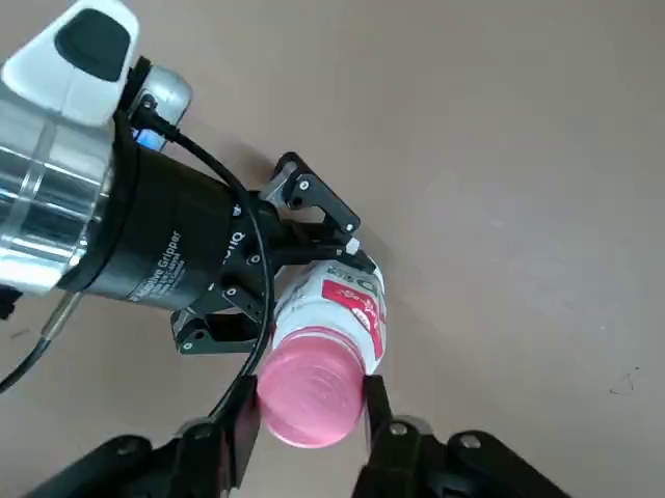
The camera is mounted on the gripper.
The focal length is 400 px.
> Compare the surface at (140, 104) with the pink cap seen at (308, 385): which one is closer to the camera?
the pink cap seen at (308, 385)
> i need the depth for the surface at (647, 212)
Report lengths in inches.
12.8 inches
> Give me the direct distance from the surface at (140, 104) to the surface at (165, 390). Report lengths in inches.
10.1 inches
> Depth comparison between the surface at (360, 208) and the surface at (431, 477): which is farther?
the surface at (360, 208)
> What distance separates the surface at (165, 390) from the camera in inches?
14.2 inches
> Estimate the distance from the camera to the surface at (122, 330). Report lengths in inches.
14.0 inches
> Give me the range from the camera to the surface at (25, 432). Report lengths in inches.
14.6 inches
> Work out how far the pink cap seen at (308, 385) is from the surface at (122, 330). Report lengths in inches.
11.0 inches
